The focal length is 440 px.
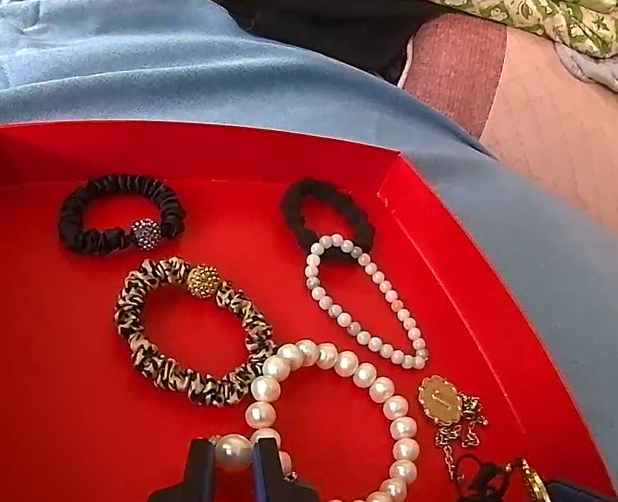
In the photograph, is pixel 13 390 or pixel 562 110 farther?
pixel 562 110

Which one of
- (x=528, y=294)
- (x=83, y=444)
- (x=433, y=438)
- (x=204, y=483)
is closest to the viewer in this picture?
(x=204, y=483)

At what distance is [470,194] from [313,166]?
18.5 cm

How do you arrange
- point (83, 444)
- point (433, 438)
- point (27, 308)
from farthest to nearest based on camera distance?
point (433, 438)
point (27, 308)
point (83, 444)

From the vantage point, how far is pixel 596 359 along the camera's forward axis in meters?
0.264

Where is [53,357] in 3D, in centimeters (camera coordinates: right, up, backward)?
(-8.5, -3.3, -12.5)

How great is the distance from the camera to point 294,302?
18.6 cm

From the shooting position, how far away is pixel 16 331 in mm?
125

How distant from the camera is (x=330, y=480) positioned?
0.430ft

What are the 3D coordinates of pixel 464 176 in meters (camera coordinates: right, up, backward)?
(0.149, 0.075, -0.398)

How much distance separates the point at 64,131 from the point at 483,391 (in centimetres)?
23.2

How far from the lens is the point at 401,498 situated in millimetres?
131

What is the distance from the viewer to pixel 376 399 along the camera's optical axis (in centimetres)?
16.0

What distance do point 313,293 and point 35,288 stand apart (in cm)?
11.5

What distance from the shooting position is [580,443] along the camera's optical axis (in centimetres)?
15.7

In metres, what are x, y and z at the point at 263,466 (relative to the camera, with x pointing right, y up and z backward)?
(-0.010, -0.051, -0.095)

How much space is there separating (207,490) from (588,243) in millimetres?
487

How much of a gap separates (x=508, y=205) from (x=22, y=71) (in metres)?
0.432

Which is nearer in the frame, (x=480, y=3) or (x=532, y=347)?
(x=532, y=347)

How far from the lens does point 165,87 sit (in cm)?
29.8

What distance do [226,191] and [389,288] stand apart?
0.097 meters

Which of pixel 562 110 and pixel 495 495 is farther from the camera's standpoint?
pixel 562 110

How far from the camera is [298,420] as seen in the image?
14.4 centimetres
